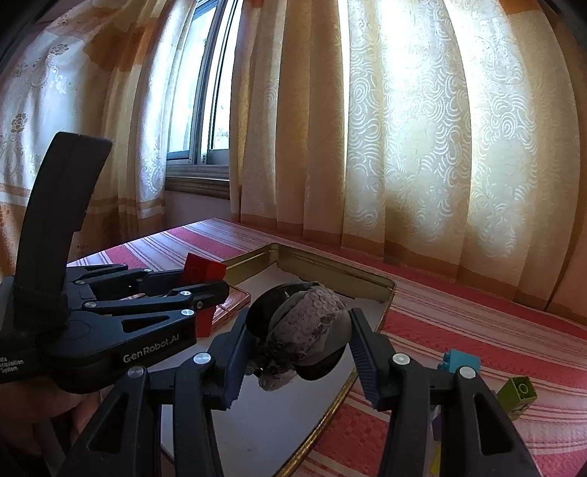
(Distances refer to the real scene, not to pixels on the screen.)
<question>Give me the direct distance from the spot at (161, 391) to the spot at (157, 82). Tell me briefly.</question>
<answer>101.7 cm</answer>
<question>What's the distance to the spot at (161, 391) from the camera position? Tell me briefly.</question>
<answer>5.7 cm.</answer>
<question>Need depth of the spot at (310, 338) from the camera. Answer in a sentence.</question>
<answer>The depth is 9.0 cm.</answer>
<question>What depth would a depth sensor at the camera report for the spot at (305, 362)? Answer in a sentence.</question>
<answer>It's about 8.6 cm away.</answer>
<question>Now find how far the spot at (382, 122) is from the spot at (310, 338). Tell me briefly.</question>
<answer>Close to 42.3 cm.</answer>
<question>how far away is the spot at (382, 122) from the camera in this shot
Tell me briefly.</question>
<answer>About 38.1 cm from the camera.</answer>
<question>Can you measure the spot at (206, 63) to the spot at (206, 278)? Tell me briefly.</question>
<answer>Looks like 99.5 cm.</answer>
